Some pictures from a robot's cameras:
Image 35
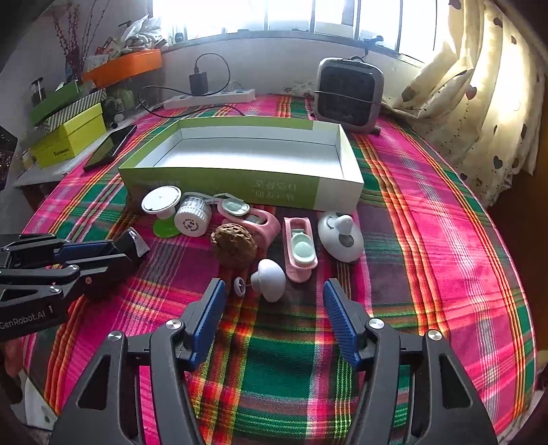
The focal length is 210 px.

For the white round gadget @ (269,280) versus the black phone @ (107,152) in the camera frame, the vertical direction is down.
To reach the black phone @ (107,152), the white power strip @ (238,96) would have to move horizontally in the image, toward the left.
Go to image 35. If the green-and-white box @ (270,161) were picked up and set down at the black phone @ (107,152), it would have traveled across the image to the left.
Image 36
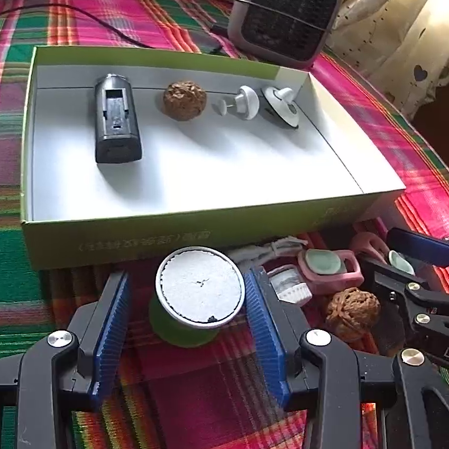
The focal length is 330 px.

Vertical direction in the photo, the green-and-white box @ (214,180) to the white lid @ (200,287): down.
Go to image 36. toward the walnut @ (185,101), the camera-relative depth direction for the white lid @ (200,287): farther
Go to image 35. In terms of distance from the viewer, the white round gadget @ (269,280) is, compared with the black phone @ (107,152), closer.
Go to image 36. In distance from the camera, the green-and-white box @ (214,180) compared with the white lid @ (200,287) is farther.
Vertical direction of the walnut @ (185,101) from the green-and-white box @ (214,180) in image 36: up
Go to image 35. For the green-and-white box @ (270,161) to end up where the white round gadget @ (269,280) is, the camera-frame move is 0.0 cm to the left, 10.8 cm down and 12.3 cm back.
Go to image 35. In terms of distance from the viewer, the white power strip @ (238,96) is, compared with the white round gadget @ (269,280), farther.
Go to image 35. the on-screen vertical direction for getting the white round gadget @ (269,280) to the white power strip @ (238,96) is up
